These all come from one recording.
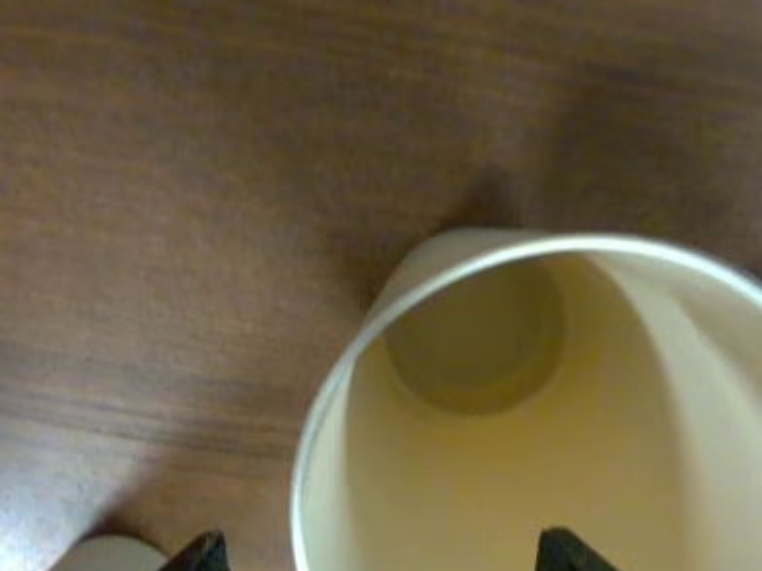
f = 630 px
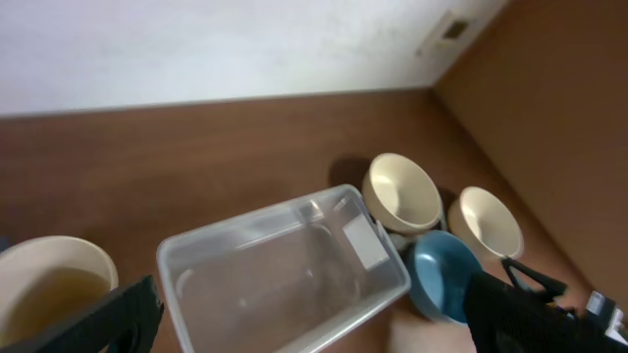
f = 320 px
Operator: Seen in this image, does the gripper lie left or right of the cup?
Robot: Right.
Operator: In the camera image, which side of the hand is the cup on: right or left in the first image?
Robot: Right.
